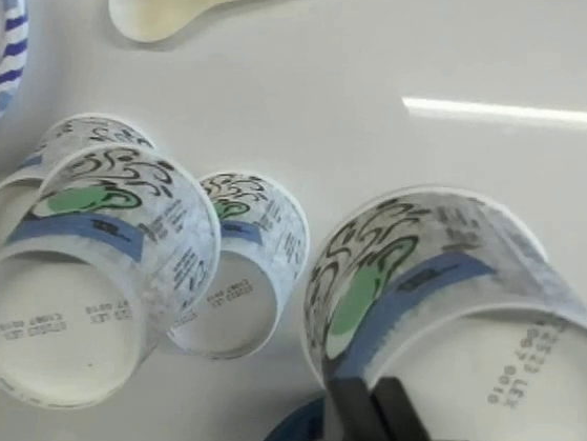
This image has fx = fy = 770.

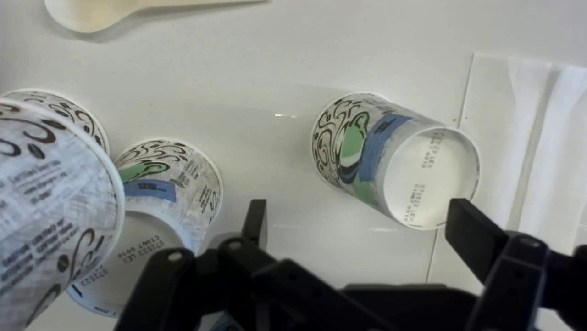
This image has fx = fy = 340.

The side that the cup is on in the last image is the right.
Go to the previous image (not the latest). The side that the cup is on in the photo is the left.
